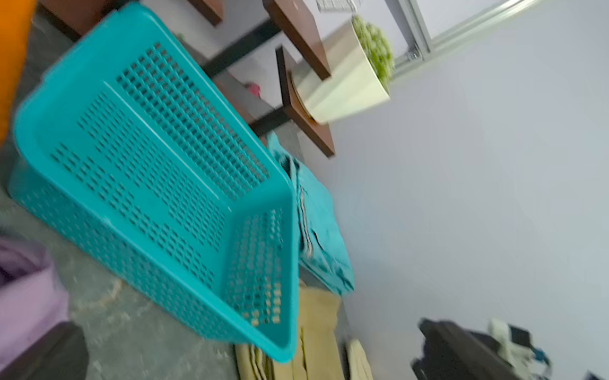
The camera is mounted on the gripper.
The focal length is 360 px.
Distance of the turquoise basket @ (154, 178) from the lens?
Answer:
46.1 centimeters.
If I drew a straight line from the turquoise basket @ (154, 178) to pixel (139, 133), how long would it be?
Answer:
6.3 centimeters.
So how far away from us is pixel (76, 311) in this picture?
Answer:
31.3 centimeters.
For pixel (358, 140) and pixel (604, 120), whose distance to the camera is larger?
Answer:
Pixel (358, 140).
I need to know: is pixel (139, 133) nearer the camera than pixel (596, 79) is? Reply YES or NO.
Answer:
YES.
